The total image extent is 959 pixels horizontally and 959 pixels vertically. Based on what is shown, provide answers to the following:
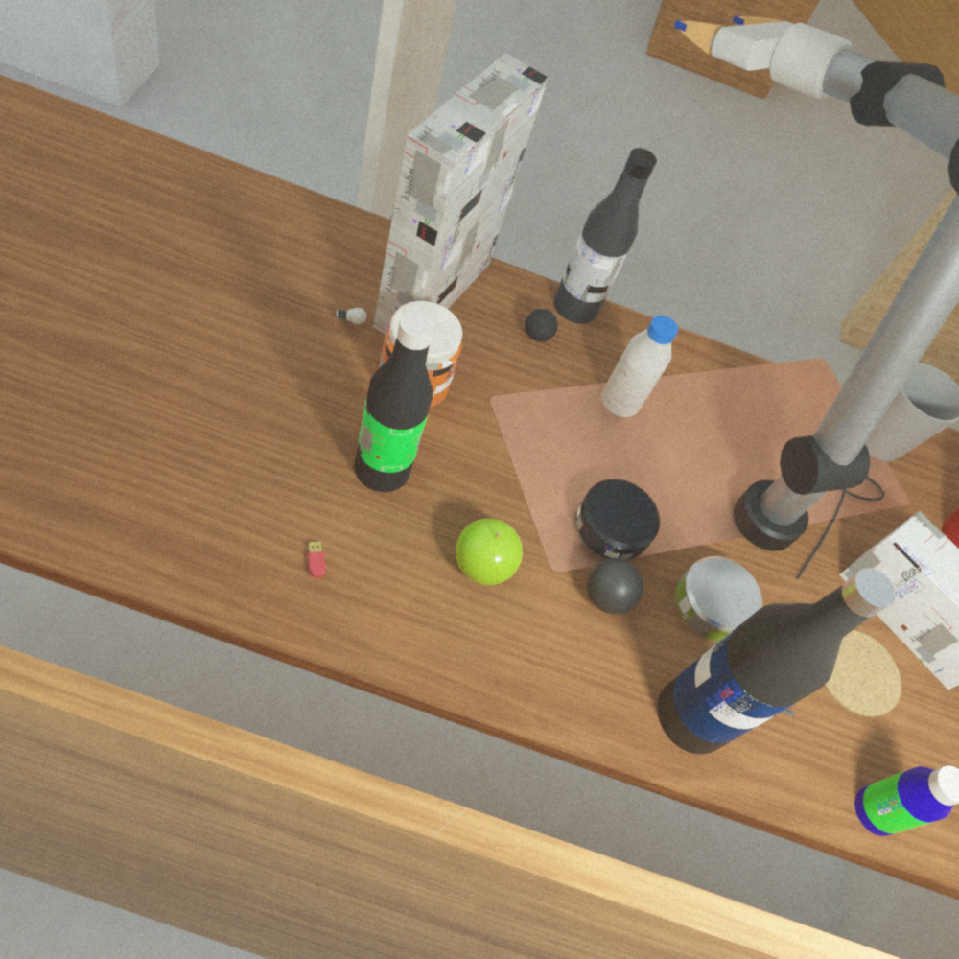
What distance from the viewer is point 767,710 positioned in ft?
2.37

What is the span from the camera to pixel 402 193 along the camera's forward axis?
33.81 inches

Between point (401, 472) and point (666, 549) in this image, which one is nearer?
point (401, 472)

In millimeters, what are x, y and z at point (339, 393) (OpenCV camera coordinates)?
(-154, -95, 968)

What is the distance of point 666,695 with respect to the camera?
839 millimetres

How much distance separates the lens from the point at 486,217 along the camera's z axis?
0.99m

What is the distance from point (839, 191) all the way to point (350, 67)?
1.71 metres

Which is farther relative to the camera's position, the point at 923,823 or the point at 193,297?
the point at 193,297

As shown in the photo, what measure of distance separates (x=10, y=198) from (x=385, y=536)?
1.956ft

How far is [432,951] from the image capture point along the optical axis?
2.698ft

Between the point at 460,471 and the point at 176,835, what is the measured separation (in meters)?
0.45

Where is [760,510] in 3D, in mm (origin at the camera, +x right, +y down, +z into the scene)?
(310, 34, 967)

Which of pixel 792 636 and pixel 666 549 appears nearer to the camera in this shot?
pixel 792 636

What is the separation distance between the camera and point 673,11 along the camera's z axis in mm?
3077

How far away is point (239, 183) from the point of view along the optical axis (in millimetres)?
1102

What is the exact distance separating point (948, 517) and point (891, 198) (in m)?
2.45

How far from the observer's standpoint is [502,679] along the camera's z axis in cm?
83.6

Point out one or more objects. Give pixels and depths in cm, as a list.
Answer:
- ball (541,325): 104.2 cm
